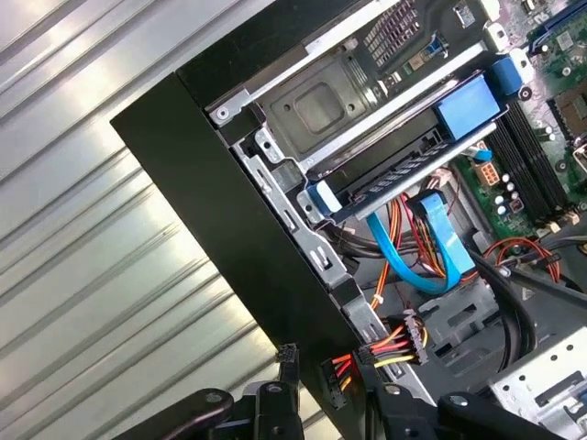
<question>Is the spot at pixel column 204, row 266 further away from the camera than the spot at pixel column 271, row 264?</question>
<answer>Yes.</answer>
<question>Tell me how far it is between the spot at pixel column 204, row 266 and the spot at pixel column 417, row 423.</question>
<answer>About 280 millimeters.</answer>
<question>nearer the camera? the spot at pixel column 417, row 423 or the spot at pixel column 24, row 335</question>
<answer>The spot at pixel column 417, row 423.</answer>
<question>Guess how far the spot at pixel column 449, row 200 is from the lens.</question>
<answer>About 346 millimeters.</answer>
<question>How far is it from the spot at pixel column 449, row 200 over to the spot at pixel column 24, row 335?</question>
<answer>About 430 millimeters.</answer>
<question>quick q: the spot at pixel column 45, row 177 under 200 millimeters from the cam?</question>
<answer>No.</answer>
